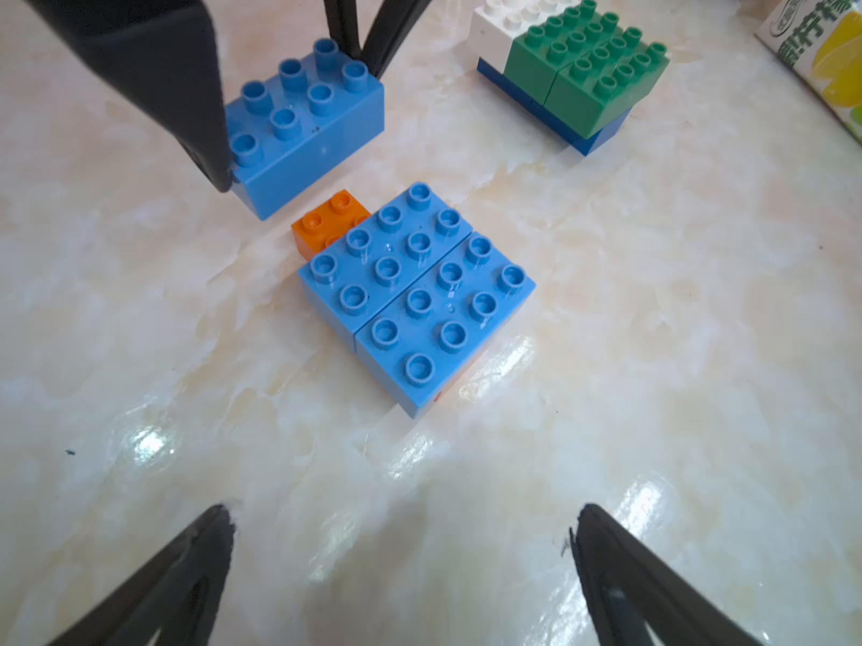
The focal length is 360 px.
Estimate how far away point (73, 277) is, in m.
0.164
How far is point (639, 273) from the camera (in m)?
0.186
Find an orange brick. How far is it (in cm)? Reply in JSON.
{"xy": [339, 213], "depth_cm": 14.6}
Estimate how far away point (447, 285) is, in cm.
12.5
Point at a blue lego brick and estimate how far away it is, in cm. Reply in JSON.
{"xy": [307, 117], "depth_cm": 12.8}
